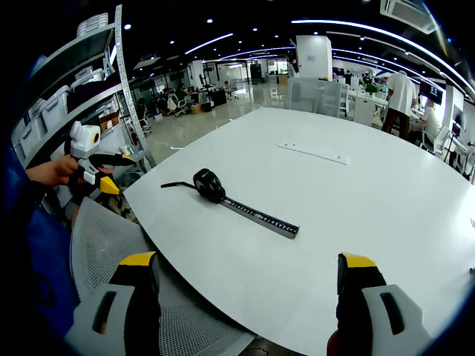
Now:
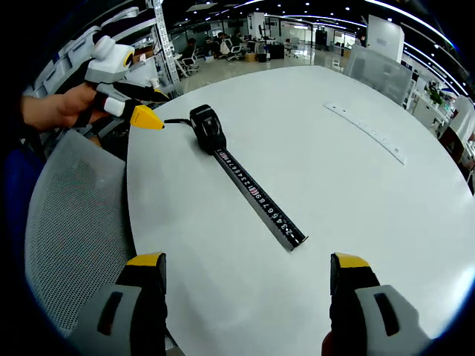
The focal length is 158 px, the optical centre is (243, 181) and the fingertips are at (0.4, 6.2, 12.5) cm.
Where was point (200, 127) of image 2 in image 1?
[208, 185]
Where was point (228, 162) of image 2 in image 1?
[232, 204]
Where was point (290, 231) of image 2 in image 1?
[288, 227]
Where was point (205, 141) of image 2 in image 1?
[211, 194]
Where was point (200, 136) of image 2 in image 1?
[206, 192]
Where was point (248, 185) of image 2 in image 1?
[253, 214]
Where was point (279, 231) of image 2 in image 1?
[283, 230]
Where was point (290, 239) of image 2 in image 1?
[290, 231]
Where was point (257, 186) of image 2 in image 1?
[258, 212]
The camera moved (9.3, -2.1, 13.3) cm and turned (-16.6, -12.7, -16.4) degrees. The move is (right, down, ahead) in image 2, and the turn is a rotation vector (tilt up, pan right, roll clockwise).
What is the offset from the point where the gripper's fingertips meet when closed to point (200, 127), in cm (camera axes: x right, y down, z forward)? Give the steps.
In image 1: (208, 185)
Lens distortion: small
Without the rotation = (208, 185) rotated by (16.6, 12.7, 16.4) degrees = (250, 134)
Shift in x = 250 − 200 = 50 px
Pixels from centre = 250 − 243 = 7 px
Depth = (focal length × move right − pixels from centre × move ahead) ÷ shift = (158 × 9.3 − 7 × 13.3) ÷ 50 = (1469.4 − 93.1) ÷ 50 = 1376.3 ÷ 50 = 27.5 cm
Right of the camera ≈ -8.0 cm
Down from the camera ≈ -10.3 cm
From the fingertips = (right, down, depth) − fingertips = (-8.0, -10.3, 27.5) − (0.4, 6.2, 12.5) = (-8.4, -16.5, 15.0) cm
Between the fingers? no
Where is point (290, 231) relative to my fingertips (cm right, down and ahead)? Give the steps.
In image 1: (288, 227)
Lens distortion: too large to triangulate
Estimated depth ≈ 18.9 cm
Right of the camera ≈ 6.0 cm
Down from the camera ≈ 6.3 cm
From the fingertips = (right, down, depth) − fingertips = (6.0, 6.3, 18.9) − (0.4, 6.2, 12.5) = (5.6, 0.1, 6.4) cm
Between the fingers? no
